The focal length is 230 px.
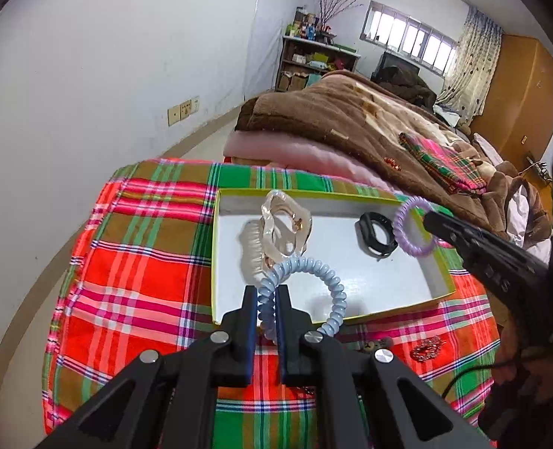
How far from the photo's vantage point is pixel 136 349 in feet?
0.472

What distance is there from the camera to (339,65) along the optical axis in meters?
1.783

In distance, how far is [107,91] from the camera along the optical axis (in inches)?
21.37

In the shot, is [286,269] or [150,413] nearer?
[150,413]

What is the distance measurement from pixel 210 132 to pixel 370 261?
4.462 ft

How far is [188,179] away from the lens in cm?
29.2

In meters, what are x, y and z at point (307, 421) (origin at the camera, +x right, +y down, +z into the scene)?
(0.028, 0.160, 0.136)

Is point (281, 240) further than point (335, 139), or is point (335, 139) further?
point (335, 139)

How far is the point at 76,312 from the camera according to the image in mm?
143

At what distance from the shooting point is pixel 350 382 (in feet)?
0.168

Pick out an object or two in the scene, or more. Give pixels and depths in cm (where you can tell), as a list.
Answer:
- red sparkly ornament [427, 347]: 19.1 cm
- purple spiral hair tie [410, 230]
- black band [376, 233]
- plaid cloth [137, 259]: 20.0 cm
- light blue spiral hair tie [327, 274]

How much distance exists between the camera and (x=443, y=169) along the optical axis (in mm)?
553

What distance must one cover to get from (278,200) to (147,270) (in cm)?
15.3

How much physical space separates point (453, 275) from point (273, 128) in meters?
0.427

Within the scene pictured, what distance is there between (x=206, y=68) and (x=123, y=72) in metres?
0.554

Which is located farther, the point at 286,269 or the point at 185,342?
the point at 185,342

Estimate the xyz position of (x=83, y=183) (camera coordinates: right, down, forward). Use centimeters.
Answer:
(-70.3, -16.0, 61.1)

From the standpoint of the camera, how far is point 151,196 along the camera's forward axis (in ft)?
0.856
